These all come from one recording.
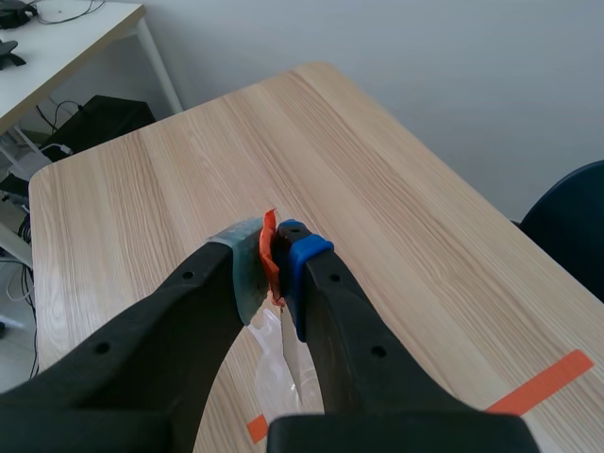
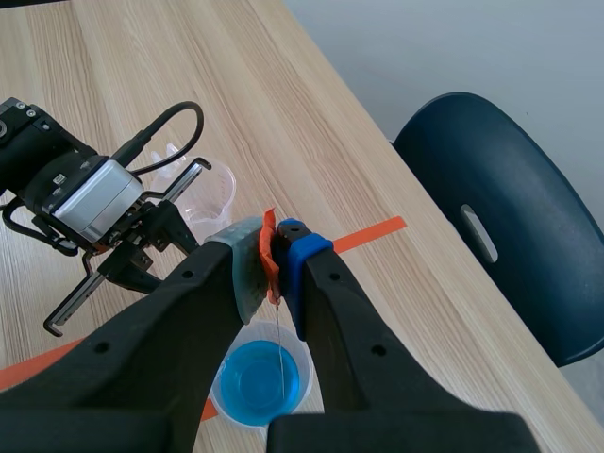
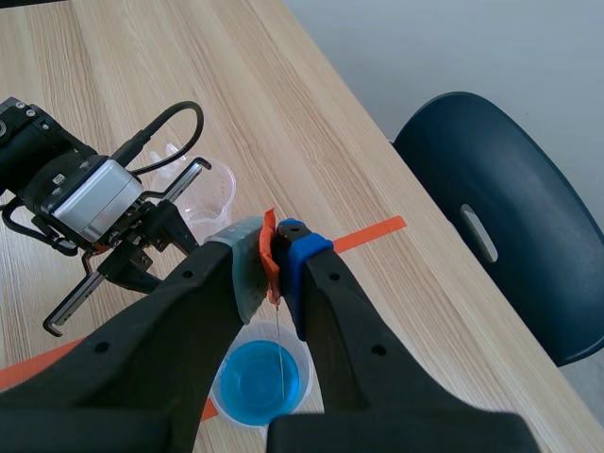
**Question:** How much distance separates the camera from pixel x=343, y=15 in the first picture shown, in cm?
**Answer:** Approx. 85.0 centimetres

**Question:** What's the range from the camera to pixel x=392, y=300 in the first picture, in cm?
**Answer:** Approx. 43.7 centimetres

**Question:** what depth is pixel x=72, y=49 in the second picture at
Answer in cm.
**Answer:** Approx. 63.4 centimetres

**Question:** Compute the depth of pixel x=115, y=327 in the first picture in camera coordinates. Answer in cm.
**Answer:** Approx. 6.9 centimetres

